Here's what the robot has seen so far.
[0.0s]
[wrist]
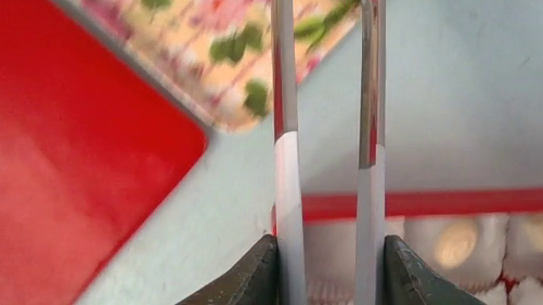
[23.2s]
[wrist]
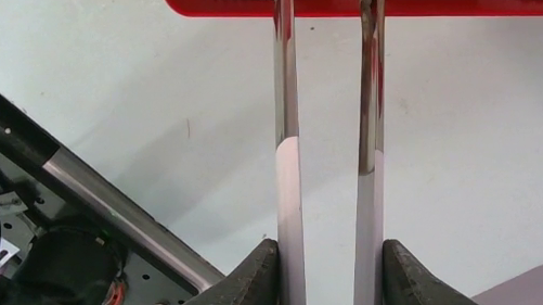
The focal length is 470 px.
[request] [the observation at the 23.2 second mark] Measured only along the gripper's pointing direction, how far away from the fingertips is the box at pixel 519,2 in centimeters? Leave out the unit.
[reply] 14.8
